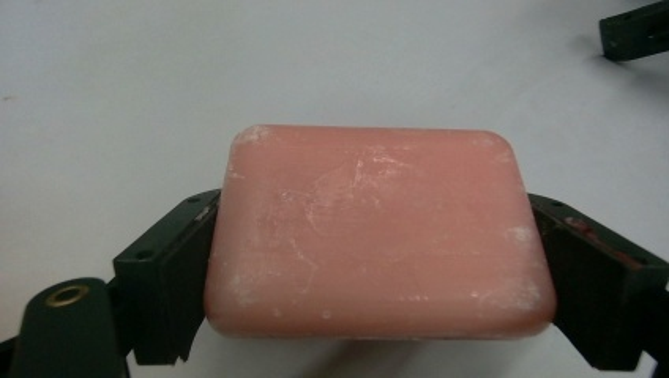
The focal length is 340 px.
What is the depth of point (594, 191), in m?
0.141
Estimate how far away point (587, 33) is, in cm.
18.7
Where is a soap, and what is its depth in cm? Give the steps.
Position in the image: (377, 246)
Edge pixels: (214, 230), (539, 235)
Span in pixels = √((539 − 214)² + (235 − 230)²) = 325 px
Real span ≈ 7.2 cm
Distance = focal length × real span ÷ span in pixels = 340 × 7.2 ÷ 325 = 7.5 cm
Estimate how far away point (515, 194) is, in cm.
7.9
